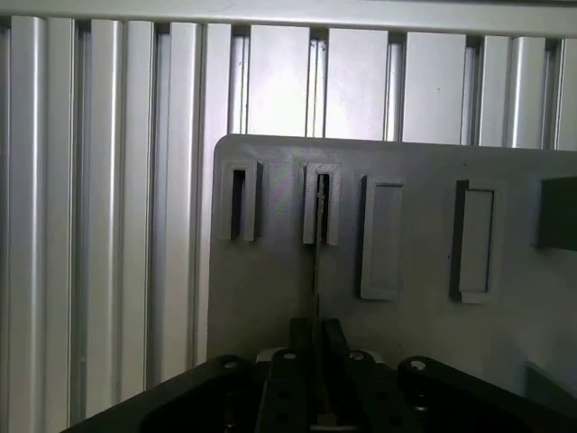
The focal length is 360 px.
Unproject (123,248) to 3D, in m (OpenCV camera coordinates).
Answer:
(-0.084, 0.014, 0.182)

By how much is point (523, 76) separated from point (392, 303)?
13.4 cm

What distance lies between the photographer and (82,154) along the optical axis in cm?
18.2

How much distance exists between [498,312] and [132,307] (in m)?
0.18

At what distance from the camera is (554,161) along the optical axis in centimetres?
17.3

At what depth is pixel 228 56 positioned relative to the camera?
0.18 meters

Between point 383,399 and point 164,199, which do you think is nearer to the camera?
point 383,399

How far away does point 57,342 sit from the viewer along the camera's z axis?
0.599ft

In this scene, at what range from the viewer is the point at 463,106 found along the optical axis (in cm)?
18.2

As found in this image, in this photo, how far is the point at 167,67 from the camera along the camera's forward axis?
0.18 meters

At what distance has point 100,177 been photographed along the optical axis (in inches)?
7.10

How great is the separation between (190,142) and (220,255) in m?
0.06

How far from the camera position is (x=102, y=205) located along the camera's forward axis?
0.18 meters

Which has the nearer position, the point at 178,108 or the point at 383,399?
the point at 383,399

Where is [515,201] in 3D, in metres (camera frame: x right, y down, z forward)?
(0.112, -0.009, 0.173)

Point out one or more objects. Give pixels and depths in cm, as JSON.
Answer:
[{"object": "grey holder", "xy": [262, 299], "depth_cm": 17.6}, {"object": "ram stick", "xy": [317, 275], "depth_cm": 17.3}]

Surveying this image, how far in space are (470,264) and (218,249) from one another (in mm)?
121
